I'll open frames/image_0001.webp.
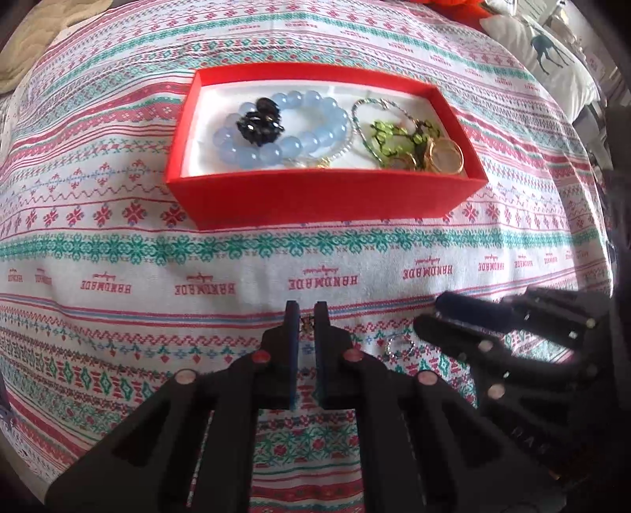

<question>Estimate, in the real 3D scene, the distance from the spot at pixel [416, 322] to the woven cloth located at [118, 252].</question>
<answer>Somewhere around 186 mm.</answer>
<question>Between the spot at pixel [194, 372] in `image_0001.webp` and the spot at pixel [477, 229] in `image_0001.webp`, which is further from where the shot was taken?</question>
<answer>I think the spot at pixel [477, 229] in `image_0001.webp`.</answer>
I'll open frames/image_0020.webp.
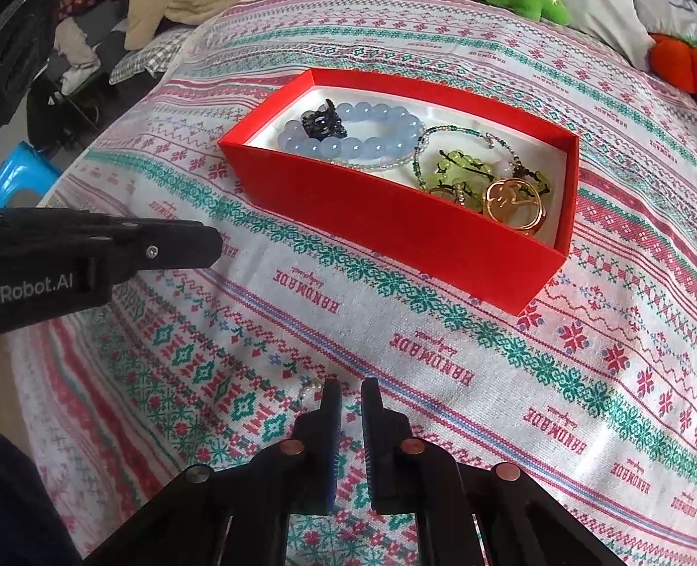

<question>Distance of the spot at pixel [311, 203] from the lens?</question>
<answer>I'd estimate 154 mm.</answer>
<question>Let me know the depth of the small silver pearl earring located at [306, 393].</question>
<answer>The depth is 135 mm.</answer>
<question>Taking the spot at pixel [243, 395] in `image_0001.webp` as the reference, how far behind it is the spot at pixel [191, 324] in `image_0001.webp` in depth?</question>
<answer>Looks like 60 mm.</answer>
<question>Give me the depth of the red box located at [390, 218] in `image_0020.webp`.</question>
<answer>131 mm, roughly.</answer>
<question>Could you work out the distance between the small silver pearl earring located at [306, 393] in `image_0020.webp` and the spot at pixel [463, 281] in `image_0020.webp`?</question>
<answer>That's roughly 91 mm.</answer>
